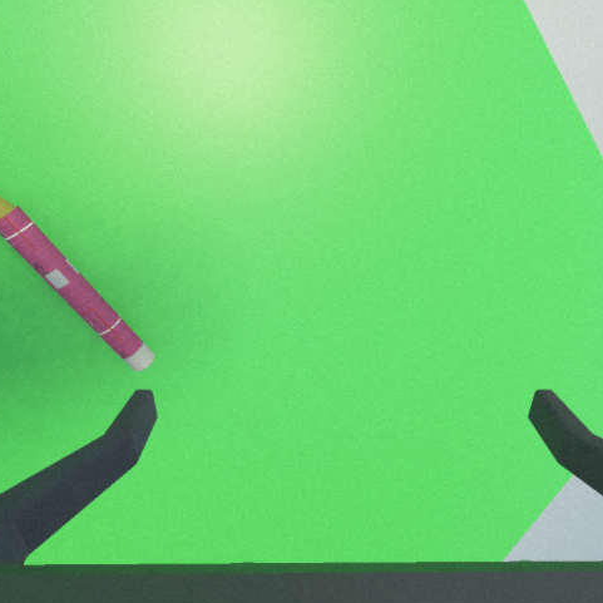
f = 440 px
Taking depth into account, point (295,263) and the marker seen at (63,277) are 14.3 centimetres apart.
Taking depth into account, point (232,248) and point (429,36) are 19.1 centimetres apart.
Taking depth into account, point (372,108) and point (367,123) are 1.0 centimetres apart.
